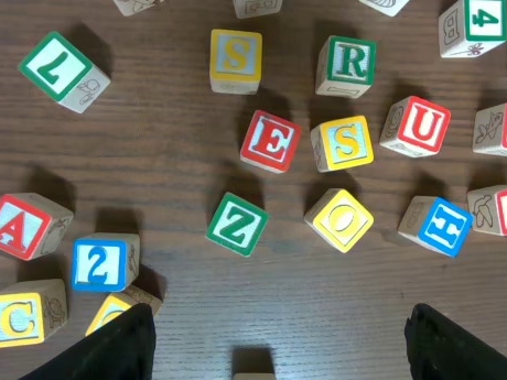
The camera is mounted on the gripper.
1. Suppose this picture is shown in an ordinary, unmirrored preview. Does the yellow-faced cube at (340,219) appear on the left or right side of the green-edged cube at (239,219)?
right
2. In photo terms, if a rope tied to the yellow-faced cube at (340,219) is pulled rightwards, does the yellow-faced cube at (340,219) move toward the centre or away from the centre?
away from the centre
